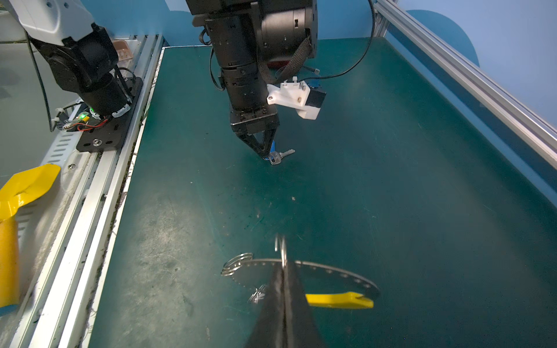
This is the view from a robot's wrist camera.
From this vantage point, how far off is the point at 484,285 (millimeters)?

268mm.

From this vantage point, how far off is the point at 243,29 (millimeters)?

204mm.

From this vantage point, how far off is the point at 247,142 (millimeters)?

301mm.

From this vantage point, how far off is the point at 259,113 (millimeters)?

262mm.

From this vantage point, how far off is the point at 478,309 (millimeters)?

252mm.

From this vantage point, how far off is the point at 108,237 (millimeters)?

282mm.

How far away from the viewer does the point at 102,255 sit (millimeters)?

267mm.

